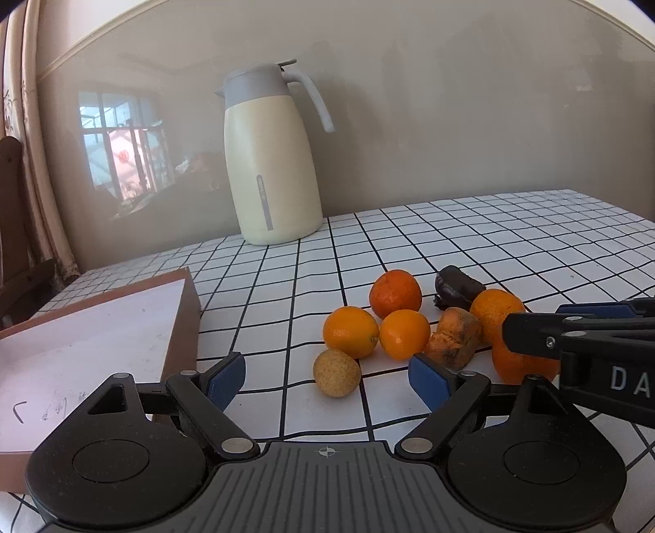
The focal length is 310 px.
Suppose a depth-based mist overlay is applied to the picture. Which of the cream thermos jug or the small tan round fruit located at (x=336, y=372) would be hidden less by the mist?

the small tan round fruit

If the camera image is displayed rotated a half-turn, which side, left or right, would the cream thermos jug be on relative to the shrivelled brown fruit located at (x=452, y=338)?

right

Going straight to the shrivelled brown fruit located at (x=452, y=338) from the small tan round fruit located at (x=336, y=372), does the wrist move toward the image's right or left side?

right

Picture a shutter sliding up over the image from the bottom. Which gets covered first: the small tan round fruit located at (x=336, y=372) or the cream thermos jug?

the small tan round fruit

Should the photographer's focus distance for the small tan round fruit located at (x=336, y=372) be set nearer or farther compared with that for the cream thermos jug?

nearer

